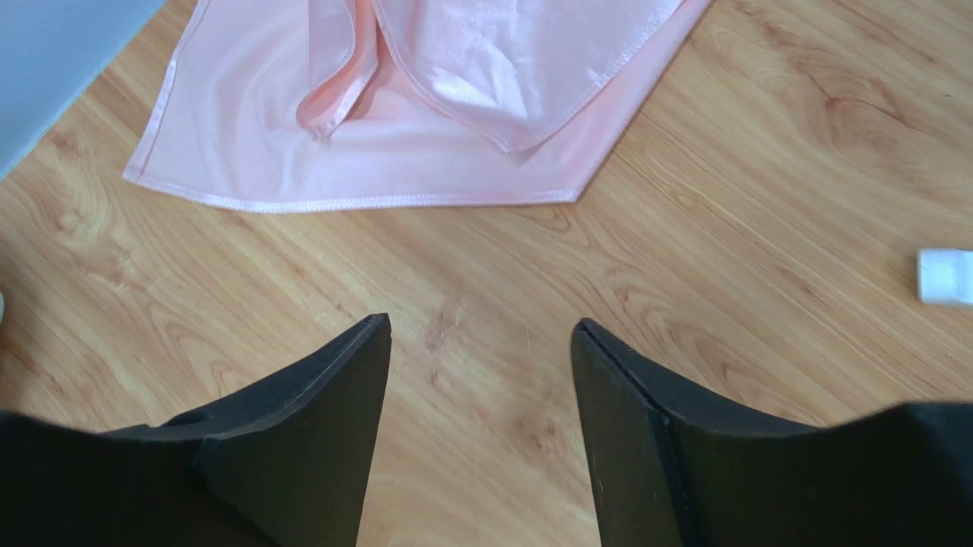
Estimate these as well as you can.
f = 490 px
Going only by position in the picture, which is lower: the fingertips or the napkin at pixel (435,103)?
The fingertips
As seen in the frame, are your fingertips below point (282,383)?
No
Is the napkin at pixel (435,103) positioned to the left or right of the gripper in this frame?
Left
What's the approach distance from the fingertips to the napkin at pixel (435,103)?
21 centimetres
